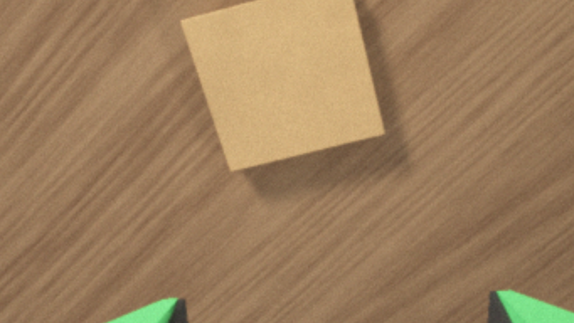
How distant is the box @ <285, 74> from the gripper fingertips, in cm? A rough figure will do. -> 25 centimeters, roughly.
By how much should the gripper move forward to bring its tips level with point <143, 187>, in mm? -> Roughly 272 millimeters ahead of the tips.
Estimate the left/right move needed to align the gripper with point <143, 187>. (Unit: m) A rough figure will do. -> Just about 0.15 meters left.
